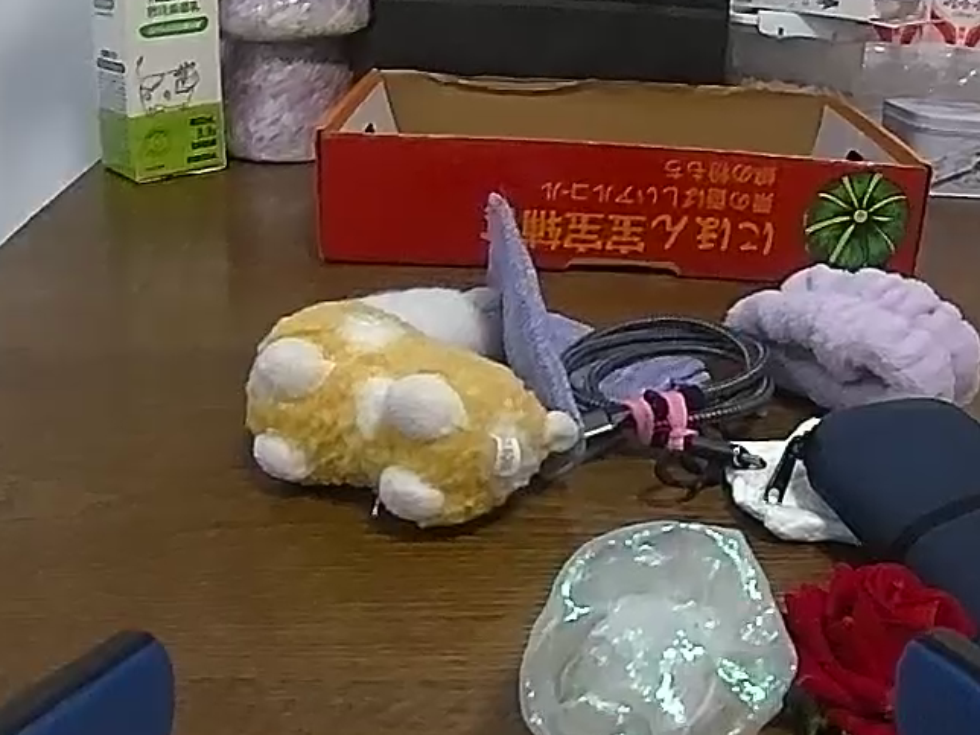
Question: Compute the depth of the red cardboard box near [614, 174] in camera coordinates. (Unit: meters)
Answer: Depth: 0.576 meters.

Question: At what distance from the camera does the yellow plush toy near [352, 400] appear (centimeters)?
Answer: The yellow plush toy near [352, 400] sits about 34.8 centimeters away.

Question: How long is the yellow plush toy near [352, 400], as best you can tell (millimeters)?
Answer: That's around 97 millimeters.

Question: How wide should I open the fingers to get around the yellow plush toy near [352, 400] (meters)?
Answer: Approximately 0.054 meters.

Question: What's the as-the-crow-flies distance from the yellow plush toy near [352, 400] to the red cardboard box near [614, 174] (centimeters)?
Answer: Roughly 27.0 centimeters in a straight line.

